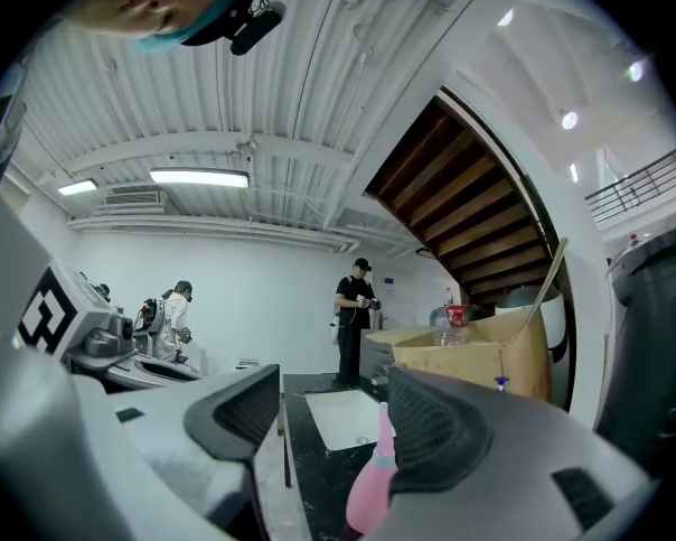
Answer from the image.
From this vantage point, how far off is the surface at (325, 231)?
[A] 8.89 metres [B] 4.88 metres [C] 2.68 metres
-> C
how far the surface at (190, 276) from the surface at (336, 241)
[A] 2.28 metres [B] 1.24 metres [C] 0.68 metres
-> A
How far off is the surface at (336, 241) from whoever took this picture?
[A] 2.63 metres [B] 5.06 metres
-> A
